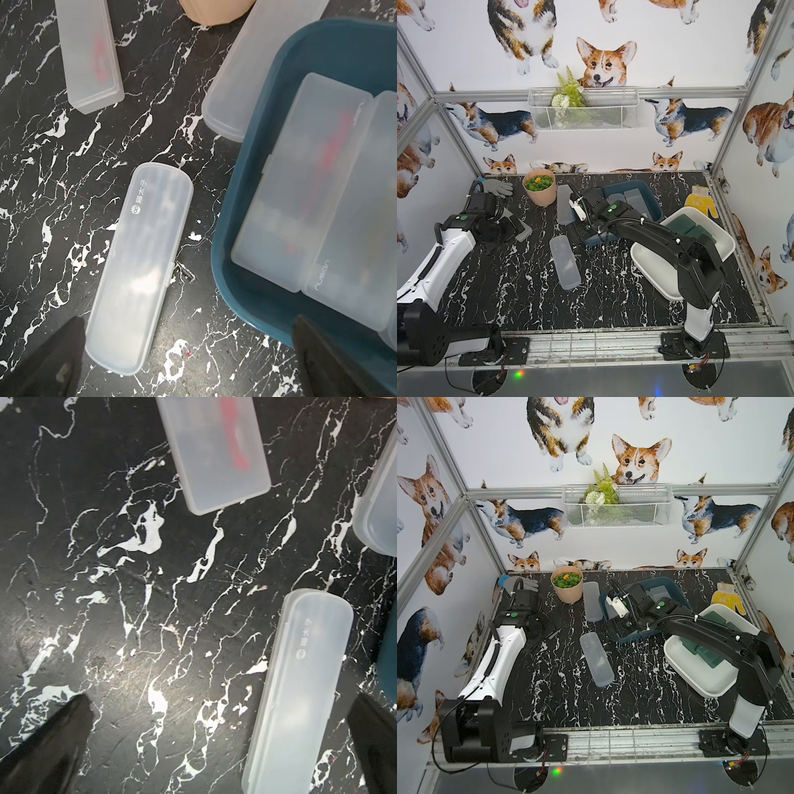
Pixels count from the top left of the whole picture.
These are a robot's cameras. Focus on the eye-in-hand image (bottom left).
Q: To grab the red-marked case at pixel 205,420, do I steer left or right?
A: Left for the red-marked case at pixel 205,420.
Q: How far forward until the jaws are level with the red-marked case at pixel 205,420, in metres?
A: Roughly 0.151 m.
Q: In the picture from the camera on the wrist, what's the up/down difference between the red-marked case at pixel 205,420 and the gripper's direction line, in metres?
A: Moving 0.084 m up aligns it.
